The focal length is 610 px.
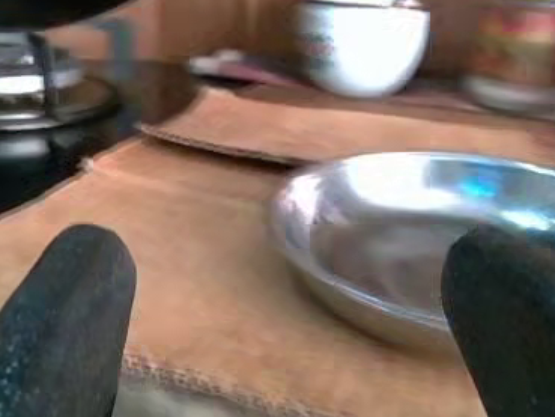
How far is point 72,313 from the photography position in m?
0.074

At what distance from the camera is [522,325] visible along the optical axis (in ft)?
0.266

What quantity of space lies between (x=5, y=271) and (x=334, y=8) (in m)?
0.383

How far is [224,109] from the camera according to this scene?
44.7cm

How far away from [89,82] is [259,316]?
36.3 cm

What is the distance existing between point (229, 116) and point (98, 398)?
0.365m

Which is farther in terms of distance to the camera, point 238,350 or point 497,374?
point 238,350

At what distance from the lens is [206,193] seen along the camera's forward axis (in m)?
0.323

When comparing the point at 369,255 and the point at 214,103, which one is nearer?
the point at 369,255

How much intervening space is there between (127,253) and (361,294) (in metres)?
0.109

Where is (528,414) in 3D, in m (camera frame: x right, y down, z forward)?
(0.031, 0.026, 0.079)

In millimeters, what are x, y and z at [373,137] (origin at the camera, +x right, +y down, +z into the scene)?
(64, -48, 415)

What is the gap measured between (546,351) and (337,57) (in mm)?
483

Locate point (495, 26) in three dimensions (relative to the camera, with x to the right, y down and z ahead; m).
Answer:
(0.180, -0.151, 0.515)

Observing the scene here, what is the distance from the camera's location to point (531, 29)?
0.505 m

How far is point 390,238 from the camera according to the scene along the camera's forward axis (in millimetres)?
279

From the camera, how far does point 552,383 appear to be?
0.074 m

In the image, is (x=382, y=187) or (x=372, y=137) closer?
(x=382, y=187)

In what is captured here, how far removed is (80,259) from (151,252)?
0.174 m

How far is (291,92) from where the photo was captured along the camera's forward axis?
0.552 meters

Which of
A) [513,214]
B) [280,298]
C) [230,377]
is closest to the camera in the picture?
[230,377]

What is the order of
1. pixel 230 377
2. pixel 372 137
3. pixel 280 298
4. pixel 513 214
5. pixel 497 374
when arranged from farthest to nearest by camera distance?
1. pixel 372 137
2. pixel 513 214
3. pixel 280 298
4. pixel 230 377
5. pixel 497 374

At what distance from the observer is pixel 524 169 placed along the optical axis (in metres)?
0.289
